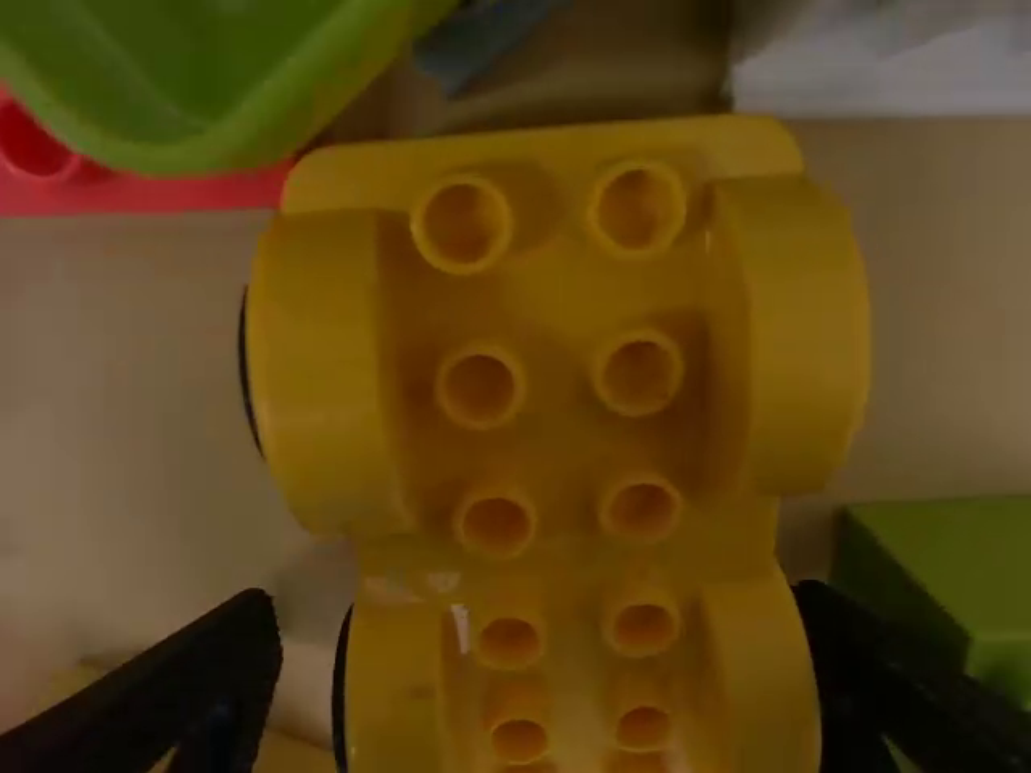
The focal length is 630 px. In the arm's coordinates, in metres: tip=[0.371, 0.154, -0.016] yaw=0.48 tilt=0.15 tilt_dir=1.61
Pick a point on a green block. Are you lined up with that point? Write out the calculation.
Green block: at (951, 564)
Where the gripper would land: (532, 620)
Offset right in the image ≈ 0.054 m
Offset up in the image ≈ 0.016 m
Image right, in the arm's axes = (cos(yaw), sin(yaw)) = (cos(0.48), sin(0.48)) = (0.887, 0.462)
Image up, in the arm's axes = (-sin(yaw), cos(yaw)) = (-0.462, 0.887)
Move = offset right · image right + offset up · image up = 0.054 · (0.887, 0.462) + 0.016 · (-0.462, 0.887) = (0.041, 0.039) m
Goal = tip + move = (0.371, 0.154) + (0.041, 0.039) = (0.412, 0.193) m
Length of the move = √(0.041² + 0.039²) = 0.057 m
Lined up (within 0.02 m)? 0.057 ≥ 0.02, so no
